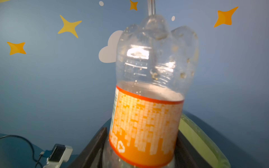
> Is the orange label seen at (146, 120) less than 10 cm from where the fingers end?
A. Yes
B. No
A.
